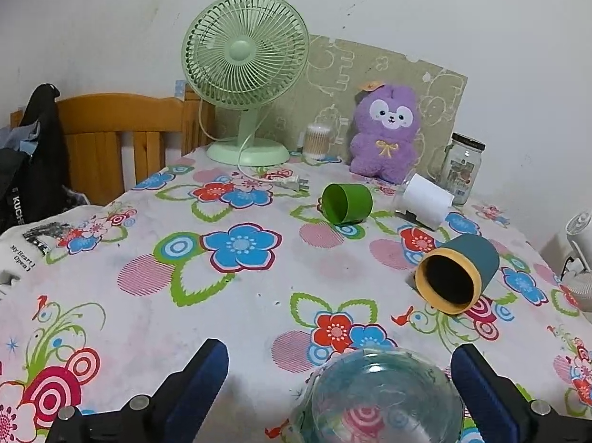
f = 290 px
How wide is the green cup near 346,204 where the fingers would close on it? Use millimetres. Digits only.
69
